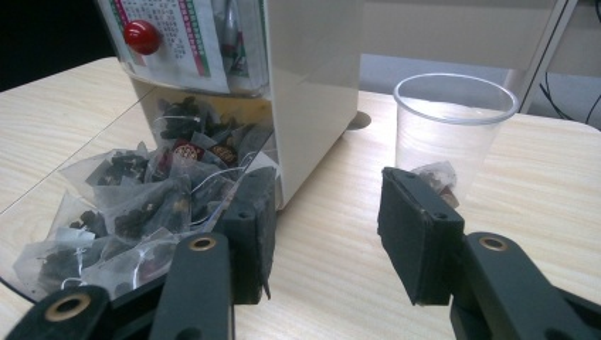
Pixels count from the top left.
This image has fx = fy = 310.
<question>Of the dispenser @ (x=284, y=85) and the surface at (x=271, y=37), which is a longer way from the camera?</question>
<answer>The dispenser @ (x=284, y=85) is more distant.</answer>
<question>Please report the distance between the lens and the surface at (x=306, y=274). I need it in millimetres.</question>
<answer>202 mm or so.</answer>
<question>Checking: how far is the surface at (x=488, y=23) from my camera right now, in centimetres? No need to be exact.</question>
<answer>Looks like 122 cm.</answer>
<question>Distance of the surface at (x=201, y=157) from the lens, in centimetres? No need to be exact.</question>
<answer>Approximately 21 cm.</answer>
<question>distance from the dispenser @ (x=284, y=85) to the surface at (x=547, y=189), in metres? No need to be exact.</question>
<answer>Close to 0.24 m.</answer>
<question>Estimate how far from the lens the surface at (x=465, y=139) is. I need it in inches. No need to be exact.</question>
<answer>It's 7 in away.</answer>
